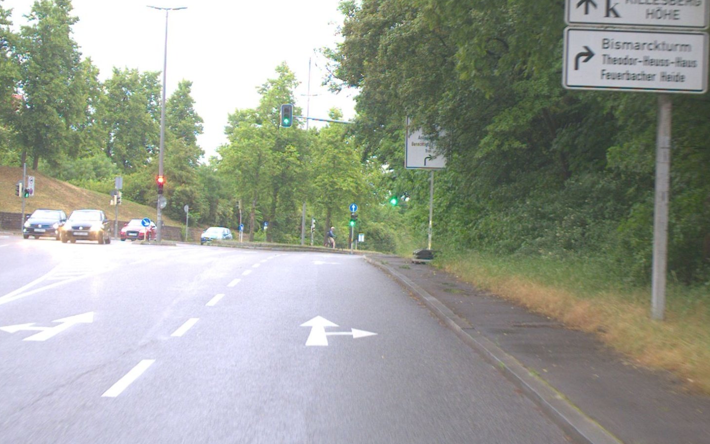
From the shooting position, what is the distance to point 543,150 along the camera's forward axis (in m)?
37.8

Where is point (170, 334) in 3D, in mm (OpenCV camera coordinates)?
(-2091, 1264, 19011)

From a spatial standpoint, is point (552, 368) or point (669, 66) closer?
point (552, 368)

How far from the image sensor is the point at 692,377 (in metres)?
13.7

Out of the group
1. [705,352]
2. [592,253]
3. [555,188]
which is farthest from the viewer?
[555,188]

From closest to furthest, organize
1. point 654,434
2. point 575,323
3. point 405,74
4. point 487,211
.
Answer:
point 654,434, point 575,323, point 405,74, point 487,211

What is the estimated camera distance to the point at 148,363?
15.7 m

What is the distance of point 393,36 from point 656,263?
10.8 m

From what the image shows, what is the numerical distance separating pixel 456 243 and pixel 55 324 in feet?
91.2

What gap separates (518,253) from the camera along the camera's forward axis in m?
33.4

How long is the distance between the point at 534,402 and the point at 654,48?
239 inches

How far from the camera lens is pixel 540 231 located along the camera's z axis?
109ft

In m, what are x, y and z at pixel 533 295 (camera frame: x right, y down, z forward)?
(2.57, 1.06, 24.30)

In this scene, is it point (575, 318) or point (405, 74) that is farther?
point (405, 74)

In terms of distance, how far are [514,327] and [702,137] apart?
322 centimetres

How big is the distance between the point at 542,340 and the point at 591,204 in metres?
14.3

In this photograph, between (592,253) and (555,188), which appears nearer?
(592,253)

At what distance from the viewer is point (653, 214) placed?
25764 millimetres

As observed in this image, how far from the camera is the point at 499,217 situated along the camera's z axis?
1580 inches

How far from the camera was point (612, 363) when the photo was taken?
14912 mm

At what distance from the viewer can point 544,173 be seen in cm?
3769

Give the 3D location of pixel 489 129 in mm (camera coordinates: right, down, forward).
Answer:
(2952, -2012, 36936)

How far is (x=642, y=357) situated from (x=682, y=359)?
2.78 feet
